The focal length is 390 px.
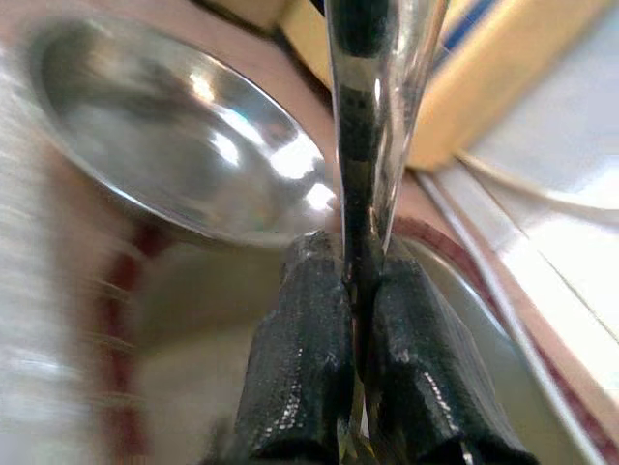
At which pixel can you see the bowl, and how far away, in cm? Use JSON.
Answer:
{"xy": [173, 145], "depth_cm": 21.8}

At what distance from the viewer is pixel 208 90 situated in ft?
0.820

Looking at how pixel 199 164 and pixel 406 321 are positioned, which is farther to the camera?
pixel 199 164

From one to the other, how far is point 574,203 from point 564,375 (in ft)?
0.528

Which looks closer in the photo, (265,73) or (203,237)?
(203,237)

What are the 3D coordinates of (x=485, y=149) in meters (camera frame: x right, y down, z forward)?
(0.201, -0.087, 0.436)

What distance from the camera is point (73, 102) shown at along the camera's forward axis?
0.179m

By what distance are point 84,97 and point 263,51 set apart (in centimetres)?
25.3

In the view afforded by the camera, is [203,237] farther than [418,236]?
No

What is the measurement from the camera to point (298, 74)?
417mm

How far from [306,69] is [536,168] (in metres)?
0.270

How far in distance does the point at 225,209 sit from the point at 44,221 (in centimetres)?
9.0

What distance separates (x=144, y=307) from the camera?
0.518 feet

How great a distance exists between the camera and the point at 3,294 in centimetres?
9.7

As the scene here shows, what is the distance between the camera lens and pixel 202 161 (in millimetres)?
224

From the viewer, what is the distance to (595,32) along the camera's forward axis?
37.4cm

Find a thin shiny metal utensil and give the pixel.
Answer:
(371, 88)

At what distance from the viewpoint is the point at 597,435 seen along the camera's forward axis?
298 mm

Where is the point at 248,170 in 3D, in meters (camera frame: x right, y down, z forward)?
(-0.037, -0.035, 0.243)
